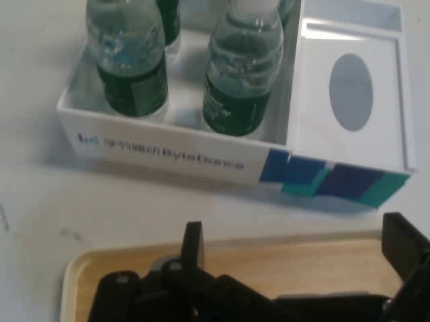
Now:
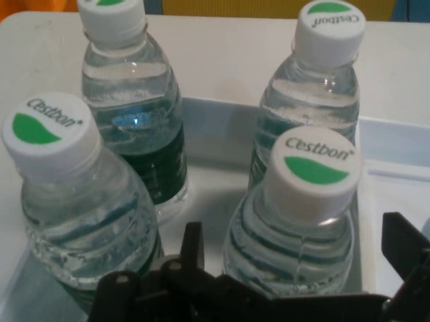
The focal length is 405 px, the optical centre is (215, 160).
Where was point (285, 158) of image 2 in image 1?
out of view
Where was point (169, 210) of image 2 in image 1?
[166, 57]
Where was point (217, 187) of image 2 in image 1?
[201, 47]
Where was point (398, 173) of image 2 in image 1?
[326, 28]
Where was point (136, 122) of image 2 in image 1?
out of view
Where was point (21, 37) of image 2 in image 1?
out of view
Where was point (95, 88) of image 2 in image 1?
out of view
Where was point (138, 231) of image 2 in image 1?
[154, 39]
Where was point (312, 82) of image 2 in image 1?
out of view
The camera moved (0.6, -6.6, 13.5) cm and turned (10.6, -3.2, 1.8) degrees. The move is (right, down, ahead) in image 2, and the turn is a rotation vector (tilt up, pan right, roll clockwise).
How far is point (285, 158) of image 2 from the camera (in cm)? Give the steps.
Same point in image 1: out of view, so can't triangulate
Depth ≈ 13.9 cm
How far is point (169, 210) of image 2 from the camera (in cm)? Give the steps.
Same point in image 1: (166, 57)
Lens distortion: small
With the camera's turn undone = (166, 57) rotated by (-10.6, 3.2, -1.8) degrees = (188, 136)
Disparity in y = 136 − 210 = -74 px
Pixels from centre = 136 − 160 = -24 px
Depth = (focal length × move down − pixels from centre × move ahead) ÷ disparity = (405 × (-6.6) − (-24) × 13.5) ÷ (-74) = (-2673 − (-324)) ÷ (-74) = -2349 ÷ (-74) = 31.7 cm
